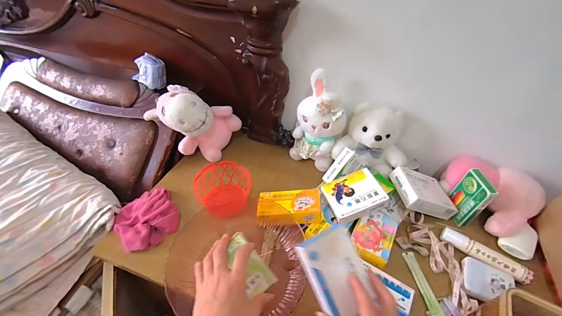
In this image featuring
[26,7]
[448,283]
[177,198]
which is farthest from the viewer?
[26,7]

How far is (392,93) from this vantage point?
2.144 ft

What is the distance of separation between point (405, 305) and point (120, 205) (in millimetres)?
641

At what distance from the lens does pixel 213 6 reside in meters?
0.607

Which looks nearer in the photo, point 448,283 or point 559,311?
point 559,311

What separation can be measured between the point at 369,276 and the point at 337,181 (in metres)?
0.261

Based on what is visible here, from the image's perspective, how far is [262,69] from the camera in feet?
2.156

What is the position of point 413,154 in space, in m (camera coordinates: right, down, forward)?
(0.375, -0.009, 0.712)

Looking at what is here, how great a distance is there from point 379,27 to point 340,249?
50.6cm

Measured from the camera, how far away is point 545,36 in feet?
1.652

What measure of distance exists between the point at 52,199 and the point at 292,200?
53.2cm

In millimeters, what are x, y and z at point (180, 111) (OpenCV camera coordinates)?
(-237, -110, 594)

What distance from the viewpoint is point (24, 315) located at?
502 millimetres

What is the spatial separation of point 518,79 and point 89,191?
100.8 cm

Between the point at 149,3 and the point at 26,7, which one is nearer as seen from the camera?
the point at 149,3

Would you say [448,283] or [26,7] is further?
[26,7]

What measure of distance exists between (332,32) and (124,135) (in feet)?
2.045

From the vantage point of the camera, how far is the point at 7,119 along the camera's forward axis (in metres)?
0.756

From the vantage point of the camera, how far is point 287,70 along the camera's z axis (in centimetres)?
67.8

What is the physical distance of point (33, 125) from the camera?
76.7 cm

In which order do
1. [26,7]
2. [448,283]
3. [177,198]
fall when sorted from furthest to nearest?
[26,7] → [177,198] → [448,283]

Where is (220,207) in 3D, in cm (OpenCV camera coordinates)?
(-13.2, 10.8, 54.8)

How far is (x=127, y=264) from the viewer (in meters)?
0.514
